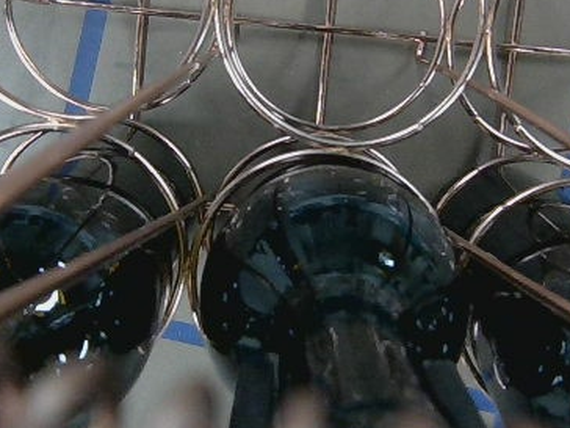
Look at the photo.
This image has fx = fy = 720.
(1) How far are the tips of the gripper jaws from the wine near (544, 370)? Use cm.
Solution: 6.8 cm in a straight line.
